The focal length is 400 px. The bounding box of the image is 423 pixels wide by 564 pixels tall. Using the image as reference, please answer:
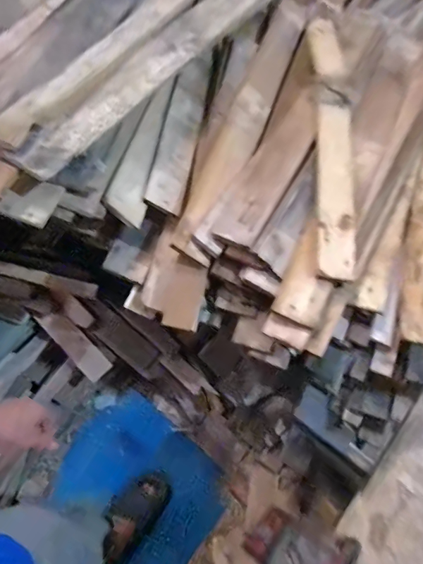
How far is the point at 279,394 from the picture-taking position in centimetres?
116.8

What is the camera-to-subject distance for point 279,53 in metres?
1.151

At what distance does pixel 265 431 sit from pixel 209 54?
1104 mm

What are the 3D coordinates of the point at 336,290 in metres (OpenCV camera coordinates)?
(0.279, 0.020, 0.885)

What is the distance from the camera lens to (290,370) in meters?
1.153

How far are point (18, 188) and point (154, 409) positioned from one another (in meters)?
0.848

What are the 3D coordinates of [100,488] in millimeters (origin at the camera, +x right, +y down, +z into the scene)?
(-355, 662, 1269)

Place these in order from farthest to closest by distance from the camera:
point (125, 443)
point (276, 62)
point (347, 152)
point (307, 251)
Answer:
1. point (125, 443)
2. point (276, 62)
3. point (347, 152)
4. point (307, 251)

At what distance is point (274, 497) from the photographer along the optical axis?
3.801ft

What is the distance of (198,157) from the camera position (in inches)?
39.07

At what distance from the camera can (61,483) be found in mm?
1250

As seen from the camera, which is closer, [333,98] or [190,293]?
[190,293]

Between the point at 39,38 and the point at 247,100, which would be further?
the point at 247,100

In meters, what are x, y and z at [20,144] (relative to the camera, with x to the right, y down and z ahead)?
(-0.335, -0.242, 0.698)

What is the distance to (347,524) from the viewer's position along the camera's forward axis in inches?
25.47

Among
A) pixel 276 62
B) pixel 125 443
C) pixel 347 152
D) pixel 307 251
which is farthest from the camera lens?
pixel 125 443

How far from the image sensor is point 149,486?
1208 mm

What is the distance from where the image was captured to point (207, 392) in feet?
4.162

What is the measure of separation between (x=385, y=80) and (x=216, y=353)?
89.7 centimetres

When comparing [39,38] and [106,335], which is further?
[106,335]

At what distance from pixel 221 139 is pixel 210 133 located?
36 millimetres

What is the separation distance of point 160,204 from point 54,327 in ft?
1.751

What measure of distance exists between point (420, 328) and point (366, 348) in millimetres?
135
